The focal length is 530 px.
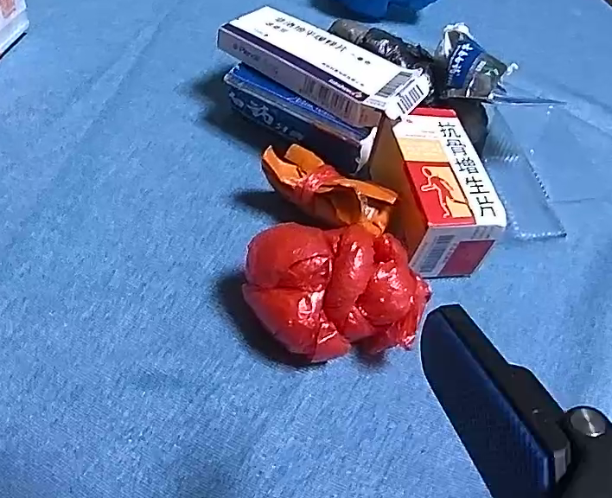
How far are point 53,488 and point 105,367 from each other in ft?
0.196

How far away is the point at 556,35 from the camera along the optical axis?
18.87 inches

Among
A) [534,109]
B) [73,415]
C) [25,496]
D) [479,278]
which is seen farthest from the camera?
[534,109]

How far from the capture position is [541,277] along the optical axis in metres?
0.290

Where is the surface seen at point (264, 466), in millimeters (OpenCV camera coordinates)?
(-13, 90, 206)

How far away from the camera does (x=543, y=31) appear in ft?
1.566

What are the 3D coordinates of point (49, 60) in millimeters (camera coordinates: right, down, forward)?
(-181, -132, 330)

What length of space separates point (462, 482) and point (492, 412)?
0.150 metres

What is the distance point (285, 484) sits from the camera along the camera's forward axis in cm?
20.3

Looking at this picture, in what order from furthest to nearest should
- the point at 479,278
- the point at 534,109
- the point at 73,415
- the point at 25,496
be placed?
the point at 534,109
the point at 479,278
the point at 73,415
the point at 25,496

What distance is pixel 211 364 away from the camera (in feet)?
0.748

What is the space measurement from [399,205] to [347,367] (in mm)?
82

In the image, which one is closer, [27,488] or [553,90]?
[27,488]

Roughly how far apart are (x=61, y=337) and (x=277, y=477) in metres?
0.112

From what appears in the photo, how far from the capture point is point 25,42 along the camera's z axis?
338 mm

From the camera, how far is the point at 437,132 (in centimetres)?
27.6

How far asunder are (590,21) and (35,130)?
0.599 meters

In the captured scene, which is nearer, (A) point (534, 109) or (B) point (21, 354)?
(B) point (21, 354)

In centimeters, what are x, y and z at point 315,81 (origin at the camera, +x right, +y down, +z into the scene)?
(0.7, -8.8, 27.3)

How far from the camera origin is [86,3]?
1.253 ft

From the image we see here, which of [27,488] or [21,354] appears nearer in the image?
[27,488]

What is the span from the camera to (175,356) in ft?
0.743

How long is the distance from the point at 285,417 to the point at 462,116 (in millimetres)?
200
